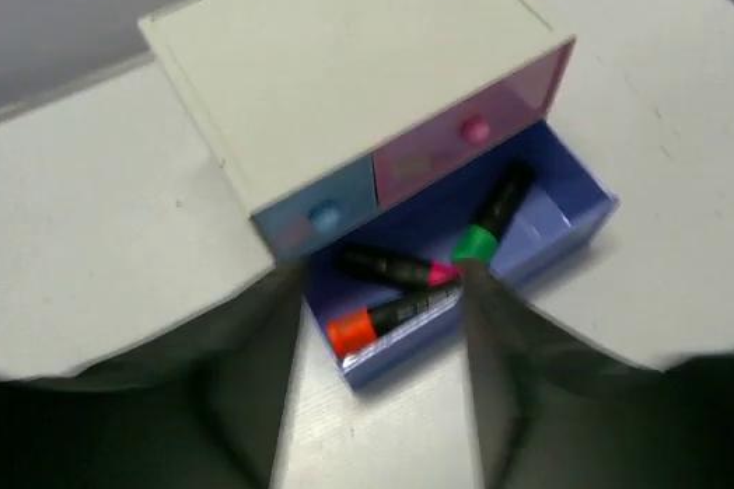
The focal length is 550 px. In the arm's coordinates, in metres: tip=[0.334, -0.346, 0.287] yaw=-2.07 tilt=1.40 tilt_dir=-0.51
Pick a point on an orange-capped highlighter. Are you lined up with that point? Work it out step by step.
Orange-capped highlighter: pixel (353, 331)
Spot straight below the gripper: (392, 420)
Gap right in the image ~ -0.027 m
Gap up in the image ~ 0.056 m
Image right, in the arm's axes = (cos(yaw), sin(yaw)) = (cos(-2.07), sin(-2.07)) = (-0.479, -0.878)
Image up, in the arm's axes = (-sin(yaw), cos(yaw)) = (0.878, -0.479)
Move = gap right * image right + gap up * image up = -0.027 * (-0.479, -0.878) + 0.056 * (0.878, -0.479) = (0.062, -0.003) m
Target = tip + move = (0.334, -0.346) + (0.062, -0.003) = (0.396, -0.349) m
Length of the move = sqrt(0.062**2 + (-0.003)**2) = 0.062 m
Lined up (within 0.02 m)? 0.062 >= 0.02, so no
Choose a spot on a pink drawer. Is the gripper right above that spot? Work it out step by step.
Pink drawer: pixel (490, 116)
Spot straight below the gripper: (392, 420)
Gap right in the image ~ 0.065 m
Gap up in the image ~ 0.172 m
Image right, in the arm's axes = (cos(yaw), sin(yaw)) = (cos(-2.07), sin(-2.07)) = (-0.479, -0.878)
Image up, in the arm's axes = (-sin(yaw), cos(yaw)) = (0.878, -0.479)
Move = gap right * image right + gap up * image up = 0.065 * (-0.479, -0.878) + 0.172 * (0.878, -0.479) = (0.120, -0.139) m
Target = tip + move = (0.334, -0.346) + (0.120, -0.139) = (0.454, -0.485) m
Length of the move = sqrt(0.120**2 + (-0.139)**2) = 0.184 m
Lined up (within 0.02 m)? 0.184 >= 0.02, so no
